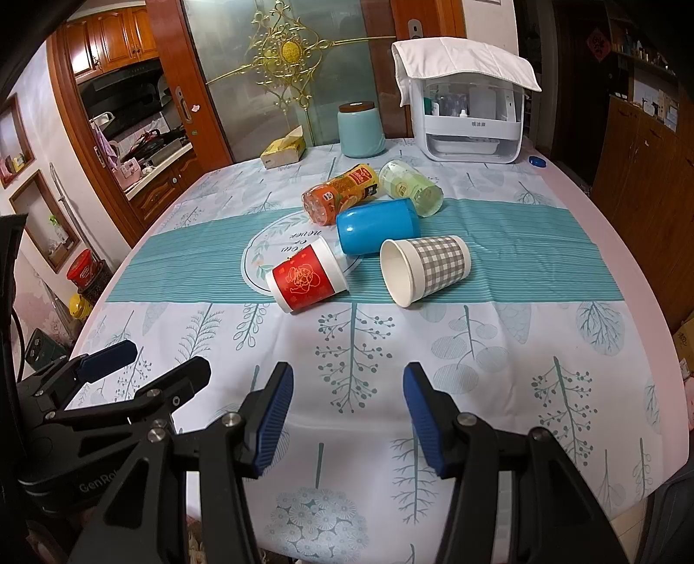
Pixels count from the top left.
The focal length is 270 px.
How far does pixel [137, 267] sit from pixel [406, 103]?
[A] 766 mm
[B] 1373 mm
[A] 766 mm

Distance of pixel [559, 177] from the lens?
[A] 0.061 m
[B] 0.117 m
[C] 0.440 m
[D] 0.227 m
[C] 0.440 m

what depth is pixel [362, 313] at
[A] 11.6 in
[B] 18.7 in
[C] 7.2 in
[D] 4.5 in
[A] 11.6 in

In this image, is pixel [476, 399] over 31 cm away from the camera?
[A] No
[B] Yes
[A] No

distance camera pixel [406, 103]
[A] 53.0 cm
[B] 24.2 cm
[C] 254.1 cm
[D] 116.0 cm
[A] 53.0 cm

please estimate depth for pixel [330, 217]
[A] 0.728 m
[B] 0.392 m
[B] 0.392 m

